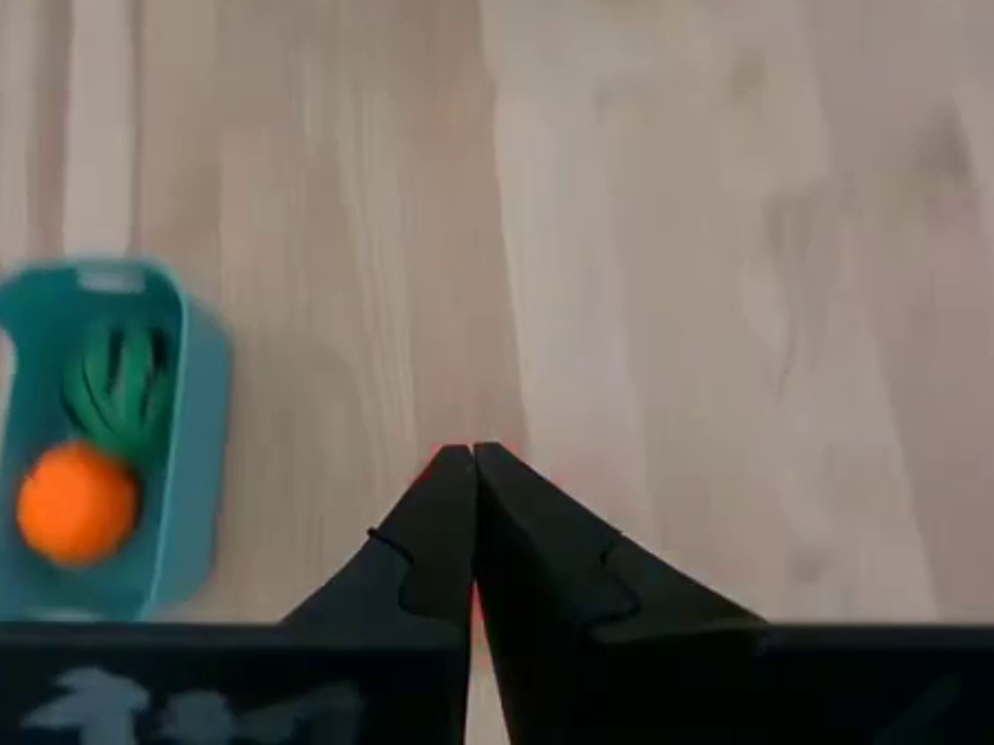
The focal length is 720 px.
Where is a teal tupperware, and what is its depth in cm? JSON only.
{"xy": [1, 582], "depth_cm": 30.5}
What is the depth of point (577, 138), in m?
0.32
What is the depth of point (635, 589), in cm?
6.2
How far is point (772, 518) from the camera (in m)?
0.27
